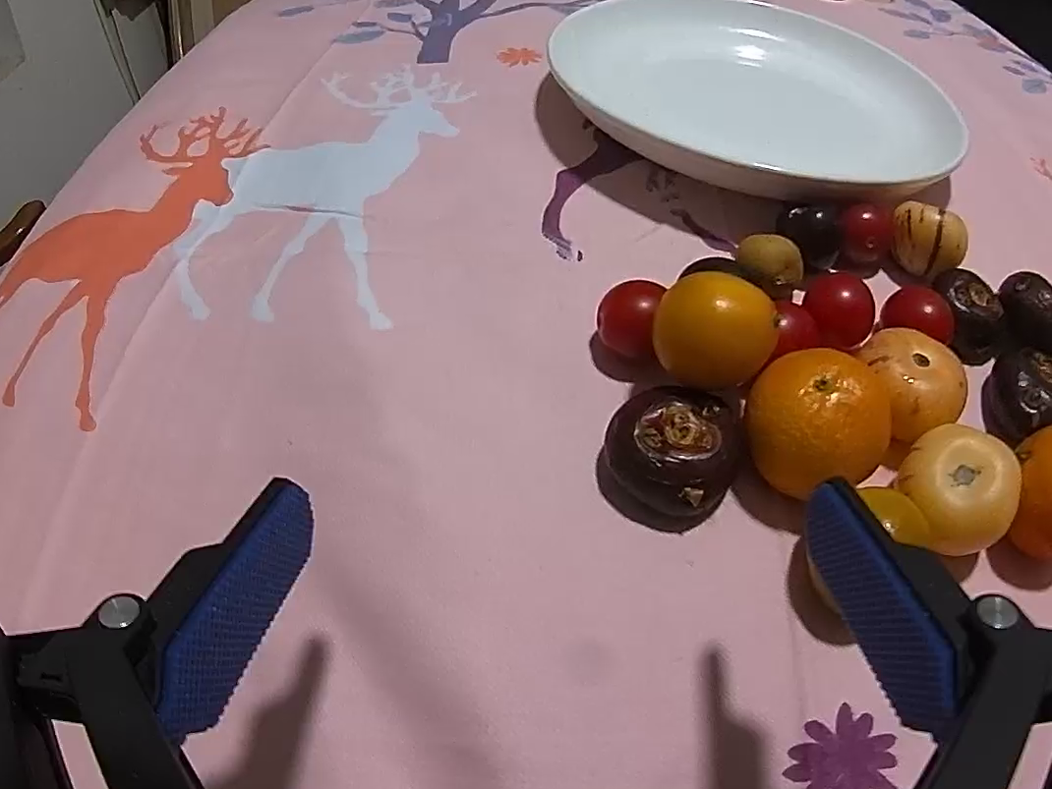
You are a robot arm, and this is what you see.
Which is more close to camera, the round white ceramic plate or the pink deer-print cloth? Answer: pink deer-print cloth
Does the dark purple fruit at pixel (x=672, y=448) measure less than 0.8 inches from side to side? Answer: No
What is the distance between the camera and the dark purple fruit at pixel (x=672, y=448) in inches? Round it. Digits only. Answer: 7
